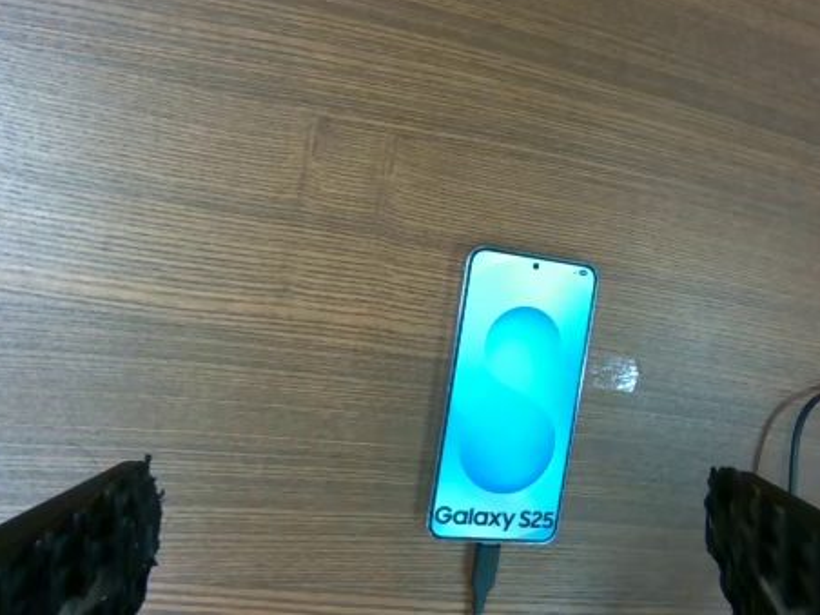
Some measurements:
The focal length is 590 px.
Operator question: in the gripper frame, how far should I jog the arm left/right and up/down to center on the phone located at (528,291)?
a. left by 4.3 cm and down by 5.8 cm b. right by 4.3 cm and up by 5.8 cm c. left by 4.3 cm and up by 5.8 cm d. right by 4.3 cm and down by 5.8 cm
d
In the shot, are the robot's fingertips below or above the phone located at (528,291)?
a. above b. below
b
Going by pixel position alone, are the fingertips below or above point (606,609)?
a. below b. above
b
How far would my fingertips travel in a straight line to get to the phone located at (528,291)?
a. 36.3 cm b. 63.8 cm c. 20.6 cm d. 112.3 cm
c
